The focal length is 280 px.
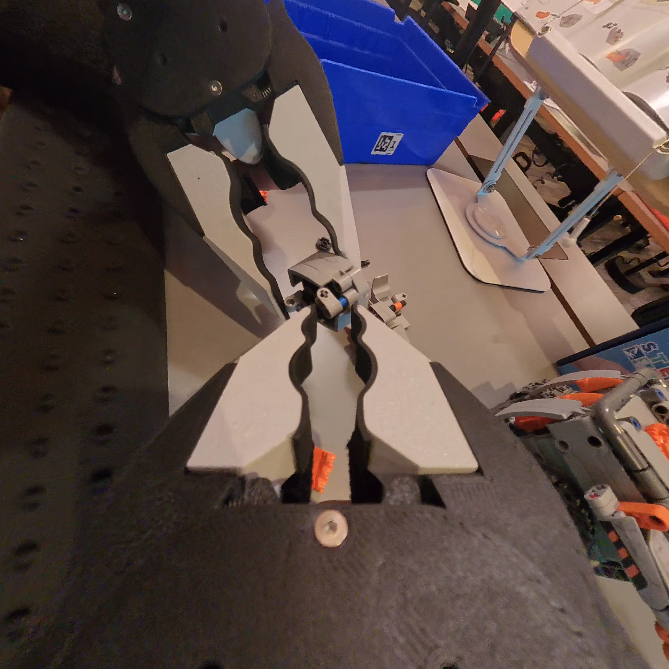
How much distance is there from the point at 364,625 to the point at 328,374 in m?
0.187

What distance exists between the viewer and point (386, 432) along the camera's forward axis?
7.1 cm

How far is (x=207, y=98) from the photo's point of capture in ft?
0.428

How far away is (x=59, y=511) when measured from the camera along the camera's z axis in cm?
12.4

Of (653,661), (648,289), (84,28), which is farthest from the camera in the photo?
(648,289)

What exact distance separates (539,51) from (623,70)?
0.087 meters

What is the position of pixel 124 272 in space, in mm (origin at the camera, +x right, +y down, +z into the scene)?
(-137, -41, 183)

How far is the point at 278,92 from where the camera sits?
0.136 metres

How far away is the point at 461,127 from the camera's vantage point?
0.406m

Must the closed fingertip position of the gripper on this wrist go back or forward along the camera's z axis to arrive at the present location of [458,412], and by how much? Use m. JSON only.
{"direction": "back", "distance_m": 0.076}

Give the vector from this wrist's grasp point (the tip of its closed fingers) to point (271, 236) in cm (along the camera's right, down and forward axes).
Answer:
(-6.1, -8.0, 11.9)

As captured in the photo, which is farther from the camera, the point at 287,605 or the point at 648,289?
the point at 648,289

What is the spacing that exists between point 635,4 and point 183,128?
45.2cm

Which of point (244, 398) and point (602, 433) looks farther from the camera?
point (602, 433)

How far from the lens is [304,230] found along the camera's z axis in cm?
29.1

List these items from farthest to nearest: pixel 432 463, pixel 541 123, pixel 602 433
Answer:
pixel 541 123, pixel 602 433, pixel 432 463

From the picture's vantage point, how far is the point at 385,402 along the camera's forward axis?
7.9 centimetres

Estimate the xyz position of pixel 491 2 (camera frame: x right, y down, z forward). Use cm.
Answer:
(41.7, -88.2, 74.6)

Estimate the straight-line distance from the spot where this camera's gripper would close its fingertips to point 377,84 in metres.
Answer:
0.281

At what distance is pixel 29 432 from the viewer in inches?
5.23

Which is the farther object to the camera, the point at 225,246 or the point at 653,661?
the point at 653,661

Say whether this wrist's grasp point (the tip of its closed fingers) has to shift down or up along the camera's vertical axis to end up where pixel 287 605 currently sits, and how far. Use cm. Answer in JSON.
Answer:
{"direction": "down", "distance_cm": 5.4}

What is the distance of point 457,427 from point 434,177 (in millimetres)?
472

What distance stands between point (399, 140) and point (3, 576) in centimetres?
49.5

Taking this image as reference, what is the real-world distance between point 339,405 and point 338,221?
5.26 inches

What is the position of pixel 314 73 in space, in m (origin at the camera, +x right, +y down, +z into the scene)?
(-0.010, -0.125, 0.134)

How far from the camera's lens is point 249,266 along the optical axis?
15.6 centimetres
